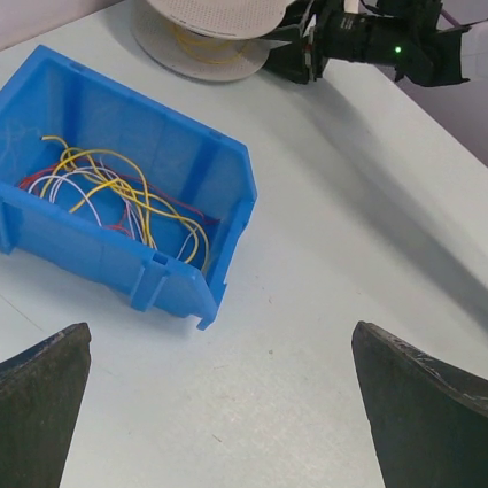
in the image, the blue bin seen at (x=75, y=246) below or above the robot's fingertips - Above
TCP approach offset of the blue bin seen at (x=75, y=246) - 18.0 centimetres
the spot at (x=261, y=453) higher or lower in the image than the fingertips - Lower
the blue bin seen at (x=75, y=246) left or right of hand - Left
